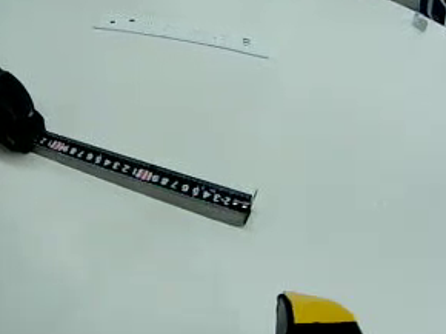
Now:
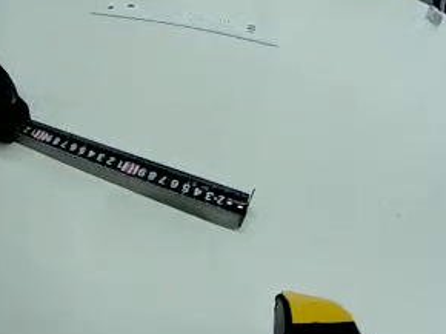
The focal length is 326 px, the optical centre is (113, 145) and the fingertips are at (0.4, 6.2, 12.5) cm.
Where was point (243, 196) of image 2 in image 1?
[247, 197]
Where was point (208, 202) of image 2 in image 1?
[216, 203]
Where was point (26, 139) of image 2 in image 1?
[43, 149]
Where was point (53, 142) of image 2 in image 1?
[69, 152]
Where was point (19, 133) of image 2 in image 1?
[35, 143]
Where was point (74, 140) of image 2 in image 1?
[90, 150]
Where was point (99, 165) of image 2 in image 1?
[115, 173]
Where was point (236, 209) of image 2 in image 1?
[241, 209]
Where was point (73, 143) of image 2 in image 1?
[89, 153]
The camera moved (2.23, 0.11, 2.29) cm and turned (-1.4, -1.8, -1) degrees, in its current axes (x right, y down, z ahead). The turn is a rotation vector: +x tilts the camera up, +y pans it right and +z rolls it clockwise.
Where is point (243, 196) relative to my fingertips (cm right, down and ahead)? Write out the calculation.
In image 1: (247, 197)
Lens distortion: too large to triangulate
Depth by eye ≈ 23.8 cm
Right of the camera ≈ 10.1 cm
Down from the camera ≈ 4.0 cm
From the fingertips = (right, down, depth) - fingertips = (10.1, 4.0, 23.8) - (0.4, 6.2, 12.5) = (9.7, -2.2, 11.3) cm
Would the fingertips close on that exact spot? no
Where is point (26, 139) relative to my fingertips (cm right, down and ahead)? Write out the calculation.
In image 1: (43, 149)
Lens distortion: small
Corrected for the turn = (43, 149) rotated by (1.4, 1.8, 1) degrees = (54, 140)
Disparity in x = 54 - 26 = 28 px
Pixels from centre = 54 - 113 = -59 px
Depth = (focal length × move right - pixels from centre × move ahead) / disparity = (326 × 2.23 - (-59) × 2.29) / 28 = (726.98 - (-135.11)) / 28 = 862.09 / 28 = 30.8 cm
Right of the camera ≈ -8.4 cm
Down from the camera ≈ -0.6 cm
From the fingertips = (right, down, depth) - fingertips = (-8.4, -0.6, 30.8) - (0.4, 6.2, 12.5) = (-8.8, -6.8, 18.3) cm
Would the fingertips close on that exact spot? no
